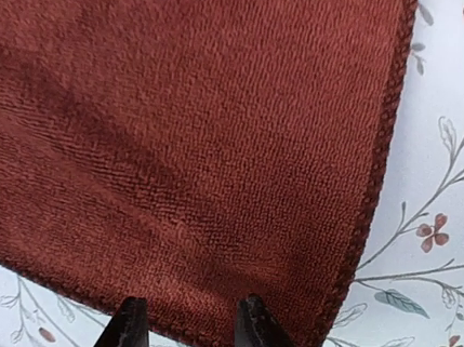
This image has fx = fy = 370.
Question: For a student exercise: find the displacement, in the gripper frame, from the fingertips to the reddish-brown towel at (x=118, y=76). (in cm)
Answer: 2.1 left, then 5.4 up, then 4.1 forward

